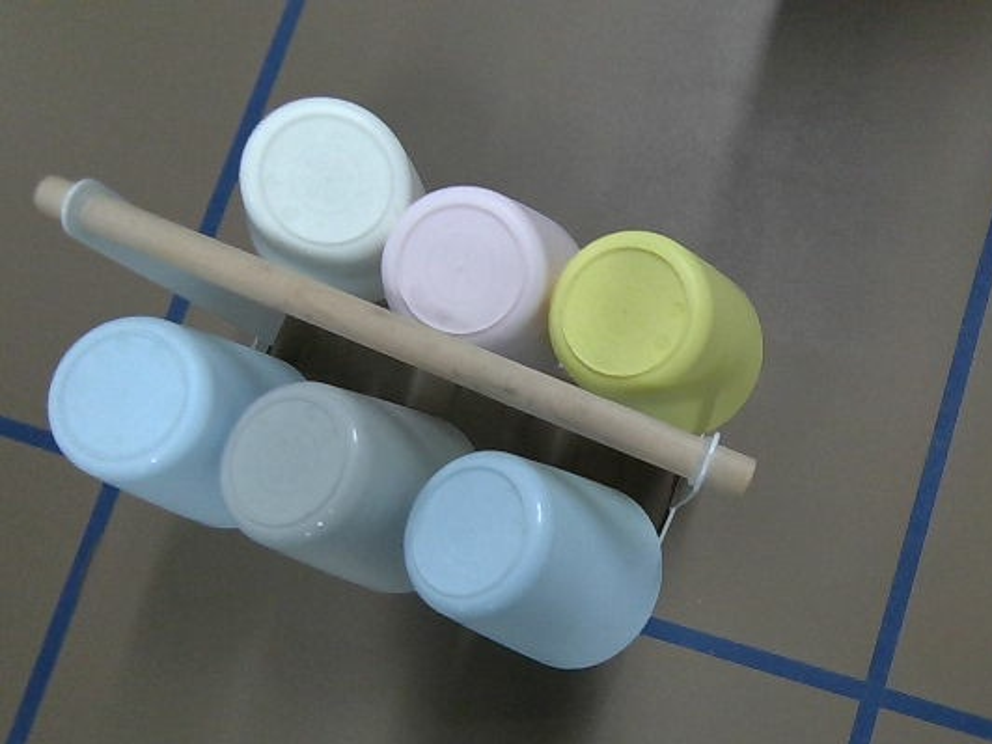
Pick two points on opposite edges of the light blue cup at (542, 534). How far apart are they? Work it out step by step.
Physical span ~ 6.3 cm
Endpoints: (500, 641), (567, 472)
Span in the image = sqrt((567 - 500)**2 + (641 - 472)**2) = 182 px
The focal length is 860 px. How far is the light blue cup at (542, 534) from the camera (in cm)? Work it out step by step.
Depth = focal length * physical span / span in the image = 860 * 6.3 / 182 = 29.8 cm
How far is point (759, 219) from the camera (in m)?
0.454
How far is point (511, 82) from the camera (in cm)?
46.5
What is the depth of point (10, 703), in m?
0.431
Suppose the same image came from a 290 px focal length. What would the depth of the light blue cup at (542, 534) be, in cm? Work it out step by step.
Depth = focal length * physical span / span in the image = 290 * 6.3 / 182 = 10.0 cm
